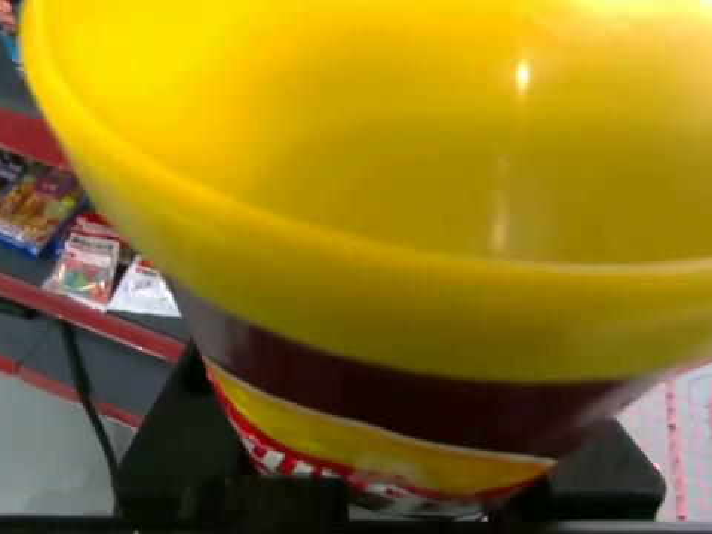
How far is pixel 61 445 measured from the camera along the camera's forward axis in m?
1.11

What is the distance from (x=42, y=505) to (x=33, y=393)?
0.27 m

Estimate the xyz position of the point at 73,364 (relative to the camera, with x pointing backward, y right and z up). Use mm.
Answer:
(-1129, -680, -235)

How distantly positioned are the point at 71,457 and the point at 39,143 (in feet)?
3.07

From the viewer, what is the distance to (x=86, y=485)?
1076 millimetres

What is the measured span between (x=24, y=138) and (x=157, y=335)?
407 millimetres

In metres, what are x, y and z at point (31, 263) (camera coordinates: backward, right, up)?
(-0.827, -0.574, 0.006)

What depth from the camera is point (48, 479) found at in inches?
41.94

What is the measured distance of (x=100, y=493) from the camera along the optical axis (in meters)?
1.07

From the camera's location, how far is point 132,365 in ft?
3.77

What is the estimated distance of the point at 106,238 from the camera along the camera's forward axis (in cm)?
82.3

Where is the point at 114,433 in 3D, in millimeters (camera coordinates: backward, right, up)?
(-1133, -578, -402)

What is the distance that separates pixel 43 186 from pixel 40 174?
32 millimetres

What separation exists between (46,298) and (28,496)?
554 mm

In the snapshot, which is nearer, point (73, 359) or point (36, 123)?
point (36, 123)

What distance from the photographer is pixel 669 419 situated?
743 mm

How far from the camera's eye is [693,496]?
2.226ft

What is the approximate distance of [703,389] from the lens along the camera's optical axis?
775mm

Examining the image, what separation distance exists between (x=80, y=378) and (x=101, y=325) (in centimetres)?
41.7
